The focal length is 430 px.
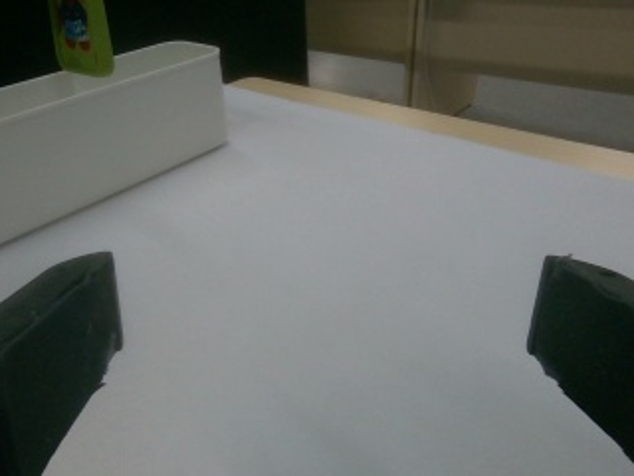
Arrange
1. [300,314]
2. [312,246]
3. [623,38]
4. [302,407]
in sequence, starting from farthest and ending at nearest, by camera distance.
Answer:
[623,38], [312,246], [300,314], [302,407]

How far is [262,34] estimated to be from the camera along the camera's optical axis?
131.3 cm

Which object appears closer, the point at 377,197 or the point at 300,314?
the point at 300,314

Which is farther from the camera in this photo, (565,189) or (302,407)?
(565,189)

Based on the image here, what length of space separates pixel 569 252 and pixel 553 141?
0.701 feet

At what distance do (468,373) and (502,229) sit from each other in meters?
0.130

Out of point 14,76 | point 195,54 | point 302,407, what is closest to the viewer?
point 302,407

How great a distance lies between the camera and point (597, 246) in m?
0.291

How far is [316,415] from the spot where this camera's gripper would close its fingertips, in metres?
0.119

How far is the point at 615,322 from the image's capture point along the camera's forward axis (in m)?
0.075

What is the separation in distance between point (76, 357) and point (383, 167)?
0.351 meters

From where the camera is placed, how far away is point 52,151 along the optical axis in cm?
32.1

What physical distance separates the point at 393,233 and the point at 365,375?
12.4 cm

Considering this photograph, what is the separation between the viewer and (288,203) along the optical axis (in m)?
0.355

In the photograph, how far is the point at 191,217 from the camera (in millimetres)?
345

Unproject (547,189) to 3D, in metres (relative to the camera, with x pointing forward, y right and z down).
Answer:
(0.349, 0.179, -0.038)

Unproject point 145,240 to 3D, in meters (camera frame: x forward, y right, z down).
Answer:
(0.323, -0.133, 0.002)

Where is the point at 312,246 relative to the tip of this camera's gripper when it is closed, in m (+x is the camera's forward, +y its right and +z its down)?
(0.196, -0.004, -0.002)

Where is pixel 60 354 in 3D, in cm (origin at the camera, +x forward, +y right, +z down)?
(6.4, -4.0, 1.8)

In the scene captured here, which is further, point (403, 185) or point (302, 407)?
point (403, 185)

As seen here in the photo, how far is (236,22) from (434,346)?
1.205 meters

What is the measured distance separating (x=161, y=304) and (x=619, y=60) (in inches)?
62.90

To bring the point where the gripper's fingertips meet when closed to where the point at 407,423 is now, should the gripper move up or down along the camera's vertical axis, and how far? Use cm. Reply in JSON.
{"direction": "down", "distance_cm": 7.6}

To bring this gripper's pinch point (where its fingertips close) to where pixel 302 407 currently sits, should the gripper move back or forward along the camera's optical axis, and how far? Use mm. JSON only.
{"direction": "forward", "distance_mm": 95}

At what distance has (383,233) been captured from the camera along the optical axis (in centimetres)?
31.7

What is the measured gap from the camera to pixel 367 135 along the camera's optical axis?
17.76 inches

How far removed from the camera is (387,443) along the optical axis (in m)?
0.193
